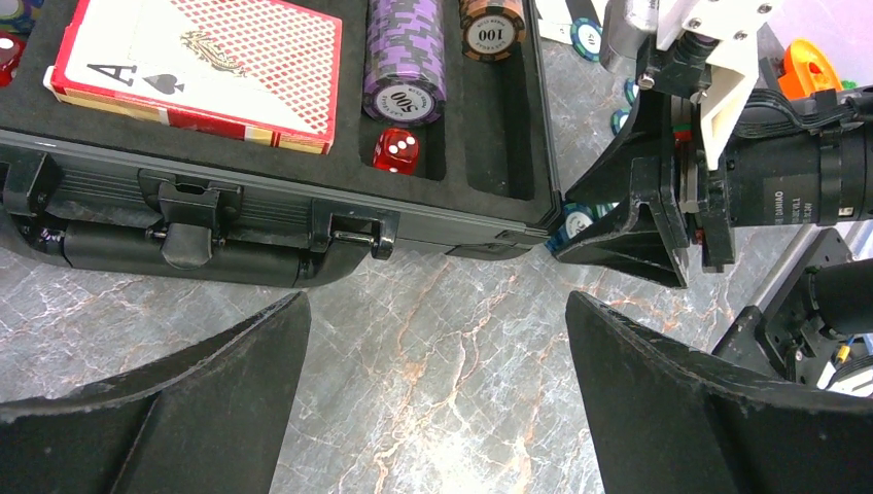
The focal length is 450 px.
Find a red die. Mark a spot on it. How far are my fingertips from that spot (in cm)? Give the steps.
Where the fingertips would meet: at (437, 304), depth ~ 14.9 cm
Red die: at (395, 156), depth ~ 20.2 cm
Forward = object depth - fingertip depth = 20.2 - 14.9 = 5.3 cm
Right of the fingertips ~ -2.0 cm
Down from the fingertips ~ -6.0 cm
Straight-line distance = sqrt(forward**2 + right**2 + down**2) = sqrt(5.3**2 + (-2.0)**2 + (-6.0)**2) = 8.3 cm
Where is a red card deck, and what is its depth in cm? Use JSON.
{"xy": [219, 67], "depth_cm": 16.6}
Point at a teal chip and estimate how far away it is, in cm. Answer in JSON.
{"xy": [586, 33], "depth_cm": 37.7}
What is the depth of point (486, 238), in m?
0.220
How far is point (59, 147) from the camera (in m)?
0.142
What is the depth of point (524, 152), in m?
0.243
